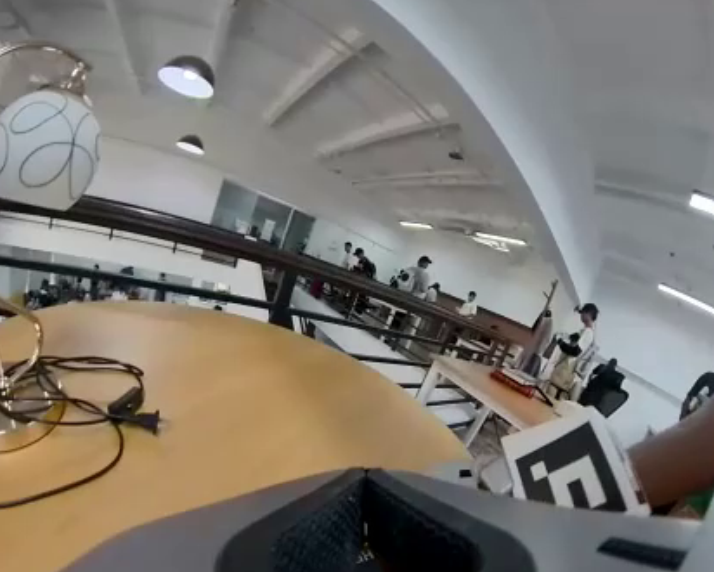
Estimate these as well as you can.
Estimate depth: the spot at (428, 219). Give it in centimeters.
601.6 cm
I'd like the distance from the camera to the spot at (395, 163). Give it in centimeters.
498.9 cm
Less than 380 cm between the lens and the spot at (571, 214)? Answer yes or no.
yes
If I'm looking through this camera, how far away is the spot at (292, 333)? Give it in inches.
33.2 in
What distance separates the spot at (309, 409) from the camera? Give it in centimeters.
43.6 cm
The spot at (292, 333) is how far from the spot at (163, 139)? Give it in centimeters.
577.9 cm
